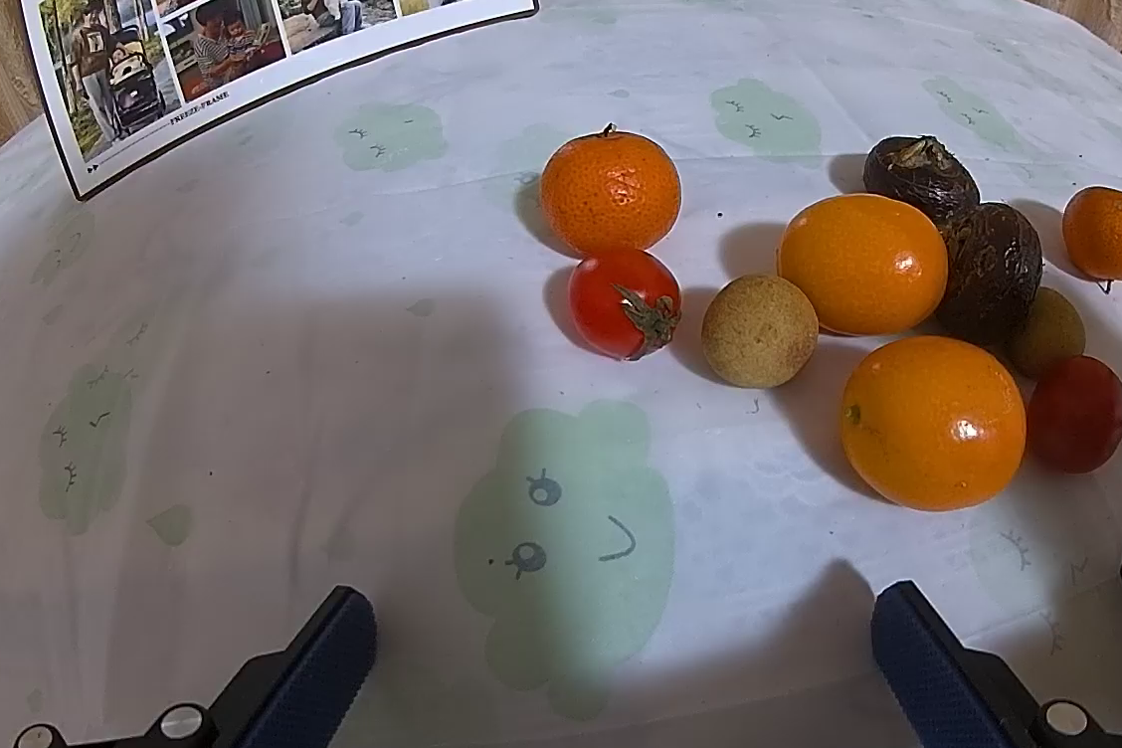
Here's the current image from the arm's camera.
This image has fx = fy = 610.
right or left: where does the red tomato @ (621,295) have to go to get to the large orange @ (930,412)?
right

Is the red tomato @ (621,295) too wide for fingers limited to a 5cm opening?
no

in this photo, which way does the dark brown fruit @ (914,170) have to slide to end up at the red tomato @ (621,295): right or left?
left

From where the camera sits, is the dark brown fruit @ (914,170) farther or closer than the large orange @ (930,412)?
farther

